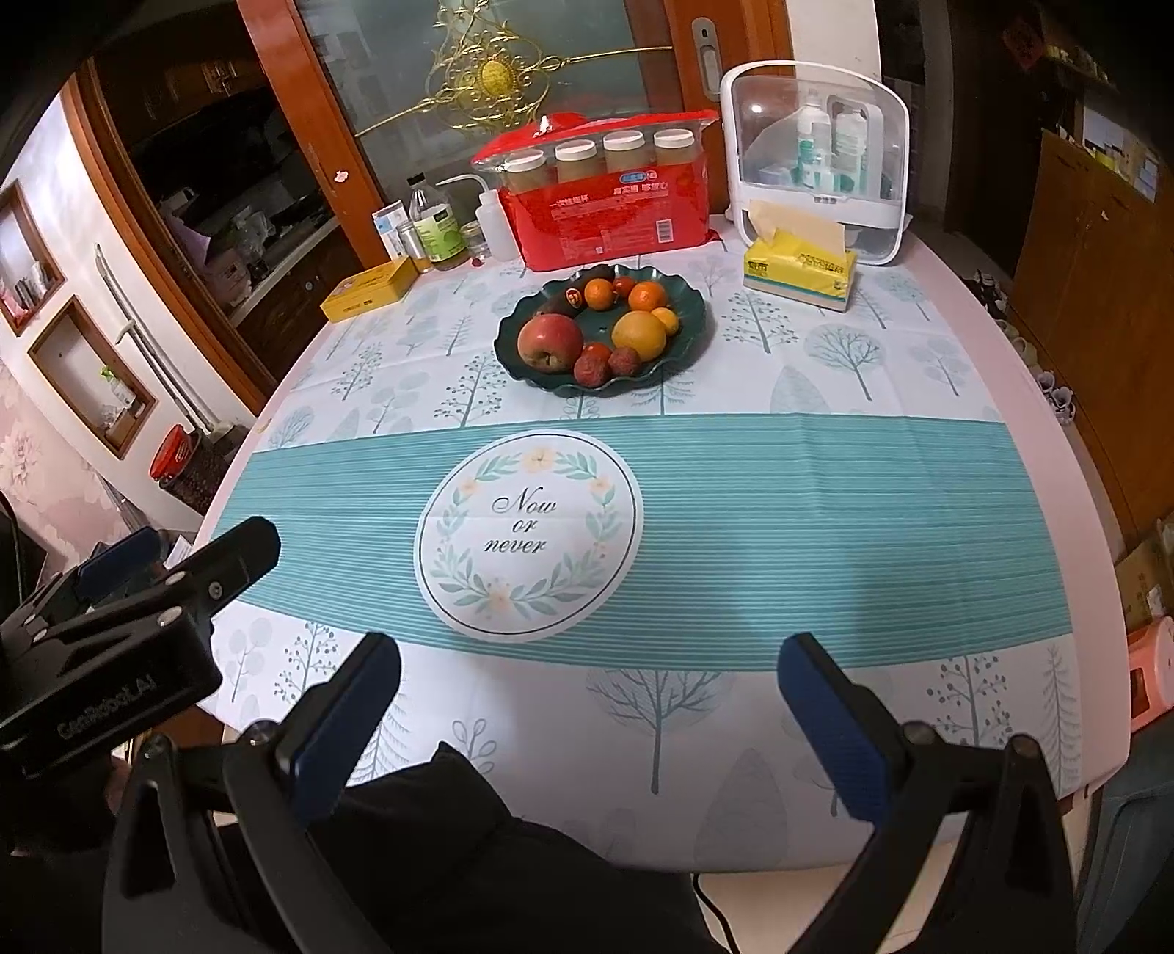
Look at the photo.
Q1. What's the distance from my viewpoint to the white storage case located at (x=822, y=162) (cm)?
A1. Close to 39.7 cm.

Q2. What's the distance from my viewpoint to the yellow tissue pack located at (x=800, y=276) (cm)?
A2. Close to 43.5 cm.

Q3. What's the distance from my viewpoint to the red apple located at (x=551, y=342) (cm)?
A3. Close to 41.6 cm.

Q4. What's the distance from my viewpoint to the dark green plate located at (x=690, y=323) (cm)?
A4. Close to 44.5 cm.

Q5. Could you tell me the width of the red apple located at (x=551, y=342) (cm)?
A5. About 6.7 cm.

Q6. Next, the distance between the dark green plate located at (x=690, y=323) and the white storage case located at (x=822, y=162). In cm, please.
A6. 32.4 cm or so.

